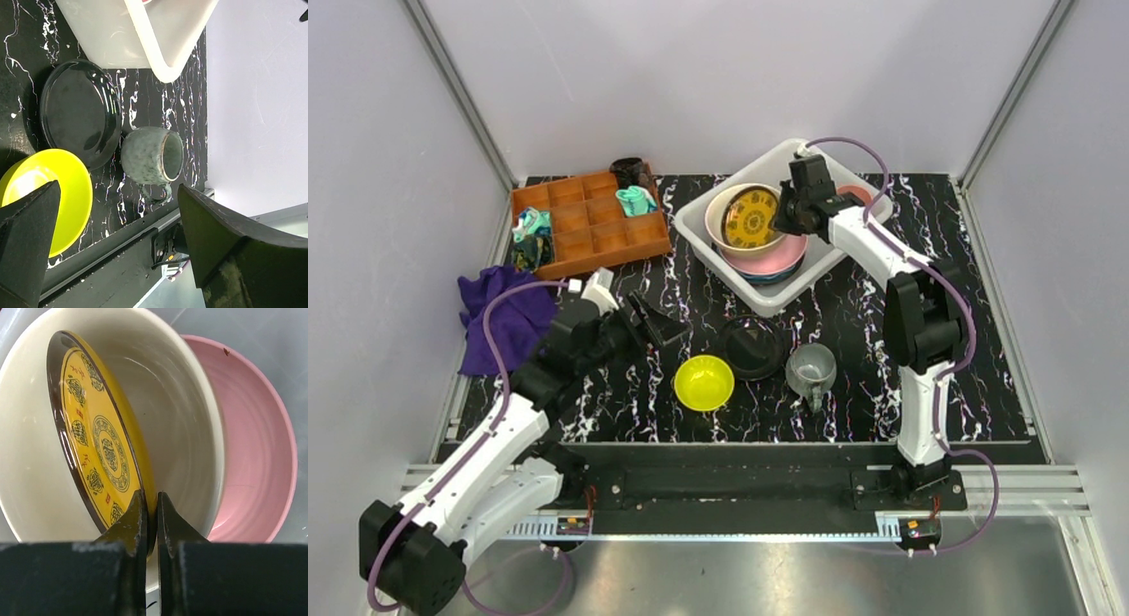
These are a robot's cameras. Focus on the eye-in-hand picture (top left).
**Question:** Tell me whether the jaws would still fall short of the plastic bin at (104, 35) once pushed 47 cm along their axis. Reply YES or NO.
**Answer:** NO

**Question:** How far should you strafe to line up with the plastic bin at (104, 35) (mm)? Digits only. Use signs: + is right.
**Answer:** -23

